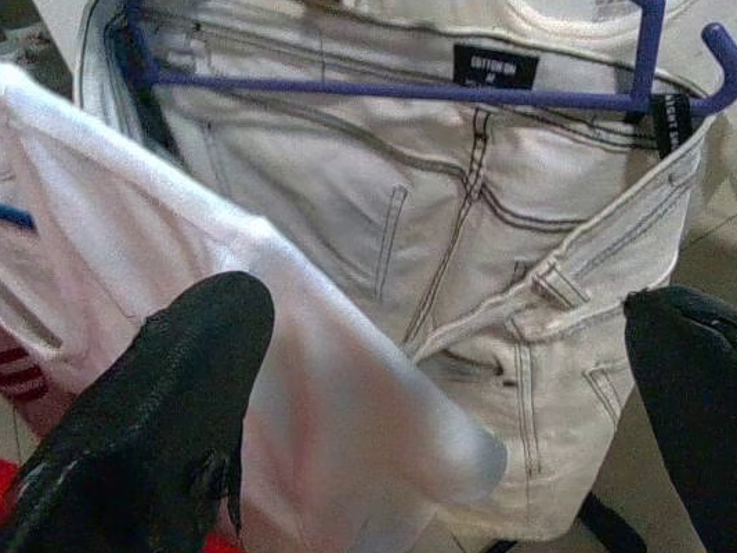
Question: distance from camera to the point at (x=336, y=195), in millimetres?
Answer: 353 mm

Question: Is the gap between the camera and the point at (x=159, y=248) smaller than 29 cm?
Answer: yes

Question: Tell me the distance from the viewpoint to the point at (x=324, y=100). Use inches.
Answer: 12.5 in

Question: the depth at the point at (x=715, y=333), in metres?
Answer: 0.075 m

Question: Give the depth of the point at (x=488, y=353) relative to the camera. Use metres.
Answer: 0.295 m

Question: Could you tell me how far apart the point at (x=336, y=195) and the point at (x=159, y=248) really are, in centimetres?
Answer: 16.4 cm

